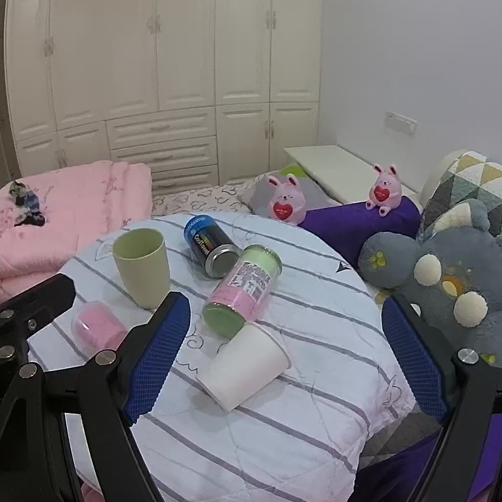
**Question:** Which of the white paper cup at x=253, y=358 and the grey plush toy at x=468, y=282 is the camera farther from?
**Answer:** the grey plush toy

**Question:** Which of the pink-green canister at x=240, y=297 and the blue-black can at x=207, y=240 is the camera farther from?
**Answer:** the blue-black can

